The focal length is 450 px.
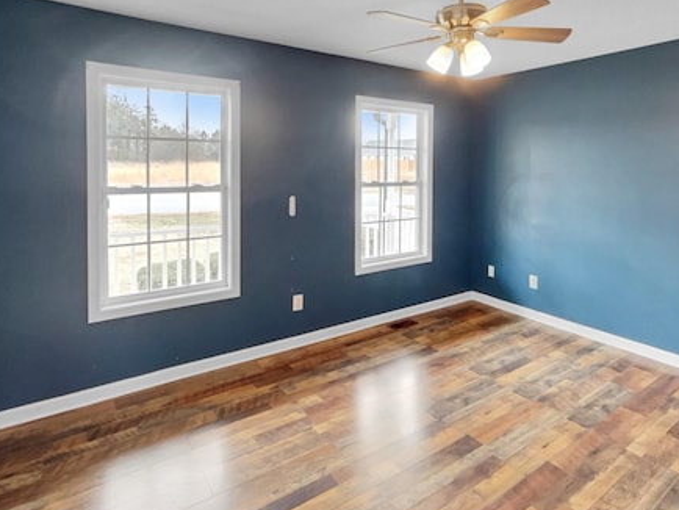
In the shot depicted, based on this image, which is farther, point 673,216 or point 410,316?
point 410,316

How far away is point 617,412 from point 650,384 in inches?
21.8

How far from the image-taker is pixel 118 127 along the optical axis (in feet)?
10.1

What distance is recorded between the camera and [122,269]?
323 centimetres

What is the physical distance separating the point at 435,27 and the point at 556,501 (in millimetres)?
2320

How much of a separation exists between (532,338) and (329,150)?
2408mm

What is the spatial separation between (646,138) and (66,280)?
166 inches

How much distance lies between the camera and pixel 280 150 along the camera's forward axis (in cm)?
359

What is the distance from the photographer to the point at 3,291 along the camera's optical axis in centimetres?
284

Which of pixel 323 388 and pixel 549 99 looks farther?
pixel 549 99

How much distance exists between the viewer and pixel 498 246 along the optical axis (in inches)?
182

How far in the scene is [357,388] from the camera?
3.15 metres

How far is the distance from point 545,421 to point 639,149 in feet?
7.44

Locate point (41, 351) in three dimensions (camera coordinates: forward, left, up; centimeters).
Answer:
(298, 175, -56)

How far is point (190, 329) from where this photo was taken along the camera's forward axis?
342 centimetres

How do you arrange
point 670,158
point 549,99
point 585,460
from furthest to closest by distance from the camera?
1. point 549,99
2. point 670,158
3. point 585,460

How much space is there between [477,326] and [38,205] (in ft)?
11.4

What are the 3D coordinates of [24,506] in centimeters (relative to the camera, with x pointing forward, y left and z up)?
(225, 136, -108)

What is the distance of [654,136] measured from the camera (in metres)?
3.19

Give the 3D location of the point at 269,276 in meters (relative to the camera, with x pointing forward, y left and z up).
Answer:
(3.70, 0.53, -0.15)

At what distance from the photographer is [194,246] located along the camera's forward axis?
3.45 meters

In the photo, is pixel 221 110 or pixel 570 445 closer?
pixel 570 445

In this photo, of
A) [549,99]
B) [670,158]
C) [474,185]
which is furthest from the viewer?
[474,185]
